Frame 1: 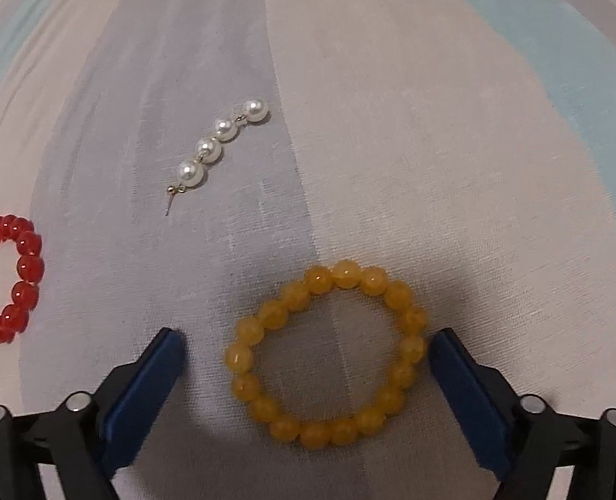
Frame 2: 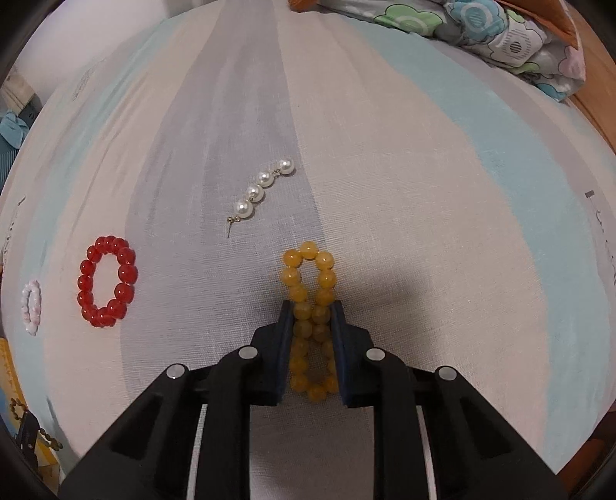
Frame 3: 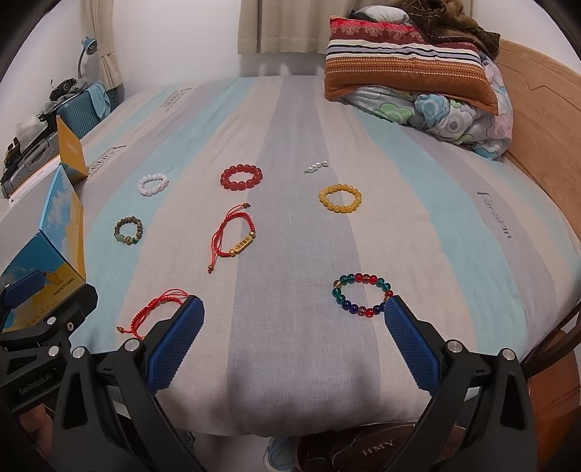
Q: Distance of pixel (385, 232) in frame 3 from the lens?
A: Its depth is about 0.304 m.
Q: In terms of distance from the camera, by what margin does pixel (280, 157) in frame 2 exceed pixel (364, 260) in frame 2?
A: Close to 0.030 m.
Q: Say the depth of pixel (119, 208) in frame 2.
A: Its depth is about 0.152 m.
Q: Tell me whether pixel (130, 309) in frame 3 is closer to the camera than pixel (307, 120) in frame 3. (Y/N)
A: Y
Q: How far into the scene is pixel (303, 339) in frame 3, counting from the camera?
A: 0.207 m or so.
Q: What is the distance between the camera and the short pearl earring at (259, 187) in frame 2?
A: I'd say 0.147 m.
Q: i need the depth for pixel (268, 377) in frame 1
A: Depth: 0.108 m.
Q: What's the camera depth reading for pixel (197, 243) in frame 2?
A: The depth is 0.137 m.
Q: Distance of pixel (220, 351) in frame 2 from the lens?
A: Looks like 0.114 m.
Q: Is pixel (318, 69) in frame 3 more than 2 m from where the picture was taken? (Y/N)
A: N
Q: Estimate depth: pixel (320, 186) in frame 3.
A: About 0.367 m from the camera.
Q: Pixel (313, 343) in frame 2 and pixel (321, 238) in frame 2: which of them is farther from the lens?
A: Farther: pixel (321, 238) in frame 2
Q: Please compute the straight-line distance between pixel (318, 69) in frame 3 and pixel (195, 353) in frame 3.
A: Straight line: 1.321 m.
